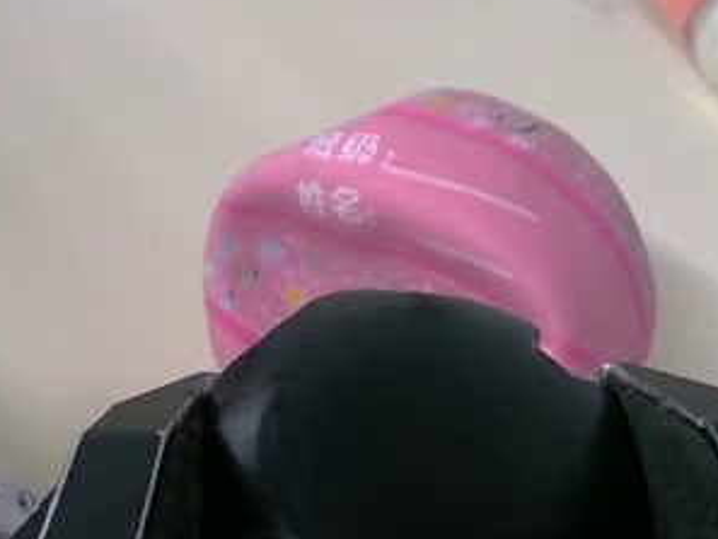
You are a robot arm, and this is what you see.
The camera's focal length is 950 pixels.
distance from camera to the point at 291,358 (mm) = 89
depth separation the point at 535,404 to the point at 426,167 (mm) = 256
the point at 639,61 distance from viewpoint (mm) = 672
